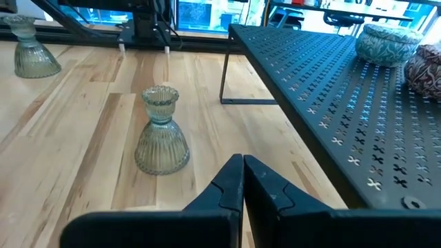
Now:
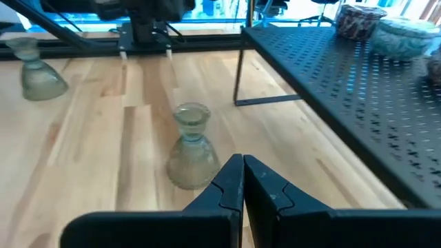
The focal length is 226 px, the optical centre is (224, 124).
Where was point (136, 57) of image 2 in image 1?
[134, 51]
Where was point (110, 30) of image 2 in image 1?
[116, 25]
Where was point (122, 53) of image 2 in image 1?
[120, 45]
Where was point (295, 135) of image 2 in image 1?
[275, 137]
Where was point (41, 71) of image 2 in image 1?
[35, 51]
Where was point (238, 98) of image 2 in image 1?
[224, 96]
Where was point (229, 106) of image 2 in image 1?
[214, 103]
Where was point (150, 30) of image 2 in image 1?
[151, 26]
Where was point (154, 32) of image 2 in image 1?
[154, 29]
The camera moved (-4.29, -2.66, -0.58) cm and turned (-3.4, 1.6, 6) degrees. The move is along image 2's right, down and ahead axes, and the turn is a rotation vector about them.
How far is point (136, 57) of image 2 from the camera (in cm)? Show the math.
In image 1: (134, 51)
Lens distortion: small
Corrected for the turn = (134, 51) rotated by (3.4, -1.6, -6) degrees = (117, 45)
Disparity in x = 117 - 136 = -19 px
Pixels from centre = 117 - 224 = -107 px
Depth = (focal length * move right - pixels from centre * move ahead) / disparity = (226 * (-4.29) - (-107) * (-0.58)) / (-19) = (-969.54 - 62.06) / (-19) = -1031.6 / (-19) = 54.3 cm
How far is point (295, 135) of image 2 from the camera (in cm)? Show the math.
In image 1: (275, 137)
Lens distortion: small
Corrected for the turn = (275, 137) rotated by (3.4, -1.6, -6) degrees = (269, 119)
Disparity in x = 269 - 295 = -26 px
Pixels from centre = 269 - 224 = 45 px
Depth = (focal length * move right - pixels from centre * move ahead) / disparity = (226 * (-4.29) - 45 * (-0.58)) / (-26) = (-969.54 - (-26.1)) / (-26) = -943.44 / (-26) = 36.3 cm
